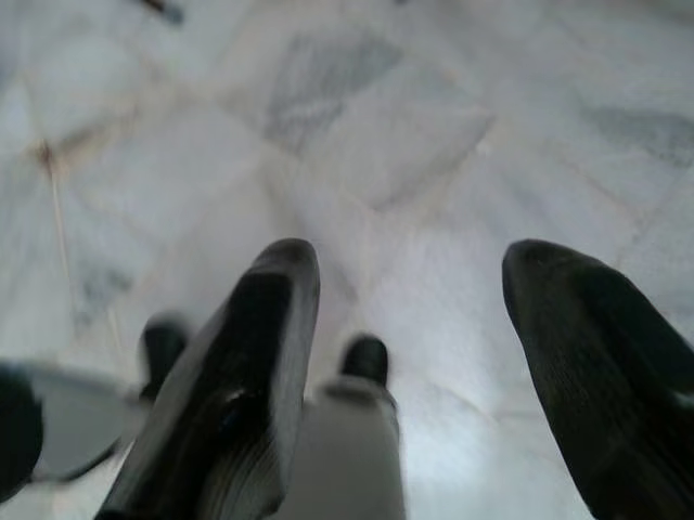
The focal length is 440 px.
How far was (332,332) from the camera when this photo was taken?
2.091ft

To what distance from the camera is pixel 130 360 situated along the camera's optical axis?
0.643 meters

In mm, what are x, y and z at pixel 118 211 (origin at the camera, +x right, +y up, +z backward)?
(-360, 70, -683)

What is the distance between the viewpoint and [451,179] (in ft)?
2.208

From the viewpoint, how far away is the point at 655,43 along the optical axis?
2.623 feet

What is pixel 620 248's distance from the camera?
64.9 cm

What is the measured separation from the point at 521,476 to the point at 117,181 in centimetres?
74.0

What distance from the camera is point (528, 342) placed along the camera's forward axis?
8.9 cm

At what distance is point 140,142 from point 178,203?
0.424 feet

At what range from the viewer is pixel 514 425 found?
607 millimetres

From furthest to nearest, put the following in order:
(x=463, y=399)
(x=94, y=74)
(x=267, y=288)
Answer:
(x=94, y=74) → (x=463, y=399) → (x=267, y=288)

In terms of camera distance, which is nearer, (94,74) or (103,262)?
(103,262)

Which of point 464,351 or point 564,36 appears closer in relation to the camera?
point 464,351

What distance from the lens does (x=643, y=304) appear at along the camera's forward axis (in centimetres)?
6.4

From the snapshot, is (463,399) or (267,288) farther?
(463,399)

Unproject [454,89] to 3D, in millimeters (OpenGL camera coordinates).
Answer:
(170, 269, -704)

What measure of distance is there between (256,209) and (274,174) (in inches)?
2.44

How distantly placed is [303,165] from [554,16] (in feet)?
1.786

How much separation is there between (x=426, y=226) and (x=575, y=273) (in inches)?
23.40

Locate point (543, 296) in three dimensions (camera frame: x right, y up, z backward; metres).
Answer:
(0.035, -0.007, -0.079)

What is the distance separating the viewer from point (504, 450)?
23.69 inches

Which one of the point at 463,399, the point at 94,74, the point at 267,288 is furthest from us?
the point at 94,74

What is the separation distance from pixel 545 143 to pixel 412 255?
0.278 metres
